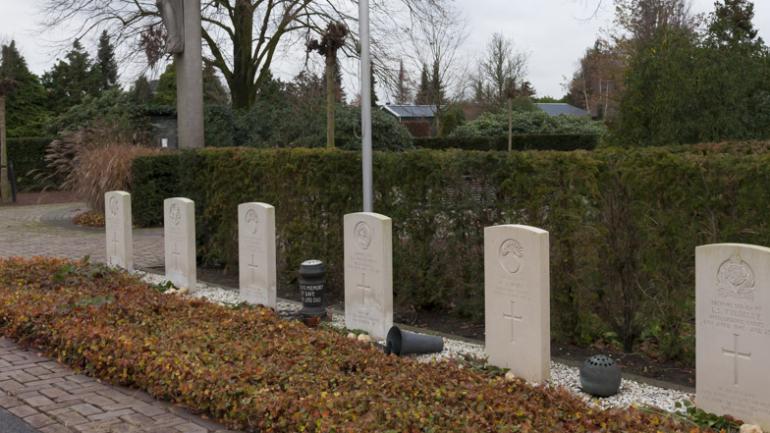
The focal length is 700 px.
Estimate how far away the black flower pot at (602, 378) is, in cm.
460.9
